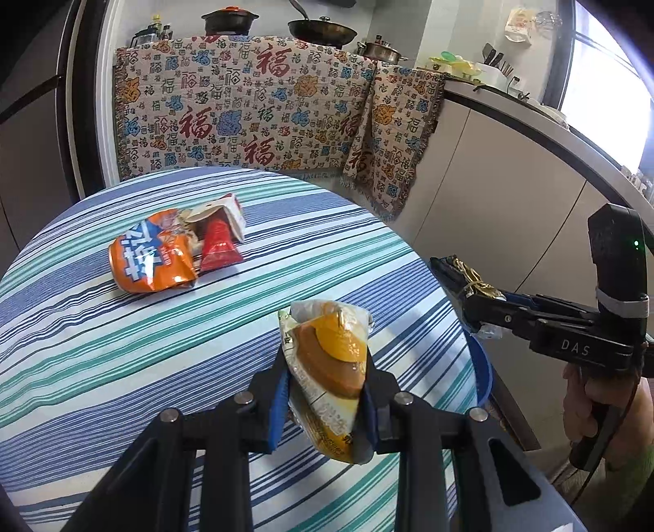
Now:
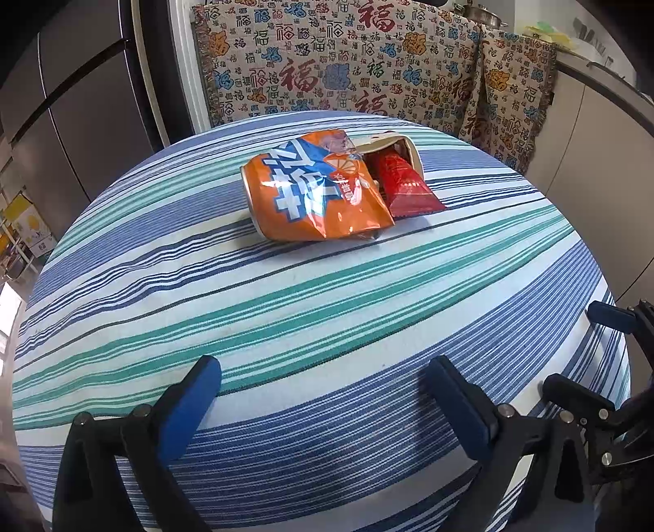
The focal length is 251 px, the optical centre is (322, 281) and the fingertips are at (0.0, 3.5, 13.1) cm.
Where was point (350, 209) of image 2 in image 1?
[168, 270]
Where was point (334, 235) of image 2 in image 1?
[159, 288]
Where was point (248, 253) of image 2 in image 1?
[119, 300]
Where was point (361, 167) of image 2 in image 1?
[180, 239]
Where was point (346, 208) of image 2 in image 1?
[166, 270]
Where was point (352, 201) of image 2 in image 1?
[169, 265]
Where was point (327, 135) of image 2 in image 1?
[165, 215]
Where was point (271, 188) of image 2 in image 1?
[122, 261]
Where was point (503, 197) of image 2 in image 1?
[324, 236]
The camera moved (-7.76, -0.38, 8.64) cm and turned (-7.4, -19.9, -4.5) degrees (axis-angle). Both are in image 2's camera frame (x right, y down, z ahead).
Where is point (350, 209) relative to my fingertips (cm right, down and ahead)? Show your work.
Match in image 1: (168, 270)
Lens distortion: too large to triangulate
Estimated depth ≈ 13.6 cm
Right of the camera ≈ 1.5 cm
Down from the camera ≈ -4.1 cm
Offset = (right, down, depth) − fingertips = (1.5, -4.1, 13.6) − (0.0, 3.5, 13.1) = (1.5, -7.6, 0.5) cm
Between the fingers? no
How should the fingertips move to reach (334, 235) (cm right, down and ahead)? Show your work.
Match in image 1: (159, 288)
Lens distortion: too large to triangulate
Estimated depth ≈ 13.6 cm
Right of the camera = (x − centre x) × depth ÷ focal length = (334 − 322) × 13.6 ÷ 251 = 0.7 cm
Down from the camera = (y − centre y) × depth ÷ focal length = (235 − 281) × 13.6 ÷ 251 = -2.5 cm
Offset = (right, down, depth) − fingertips = (0.7, -2.5, 13.6) − (0.0, 3.5, 13.1) = (0.7, -6.0, 0.5) cm
Between the fingers? no
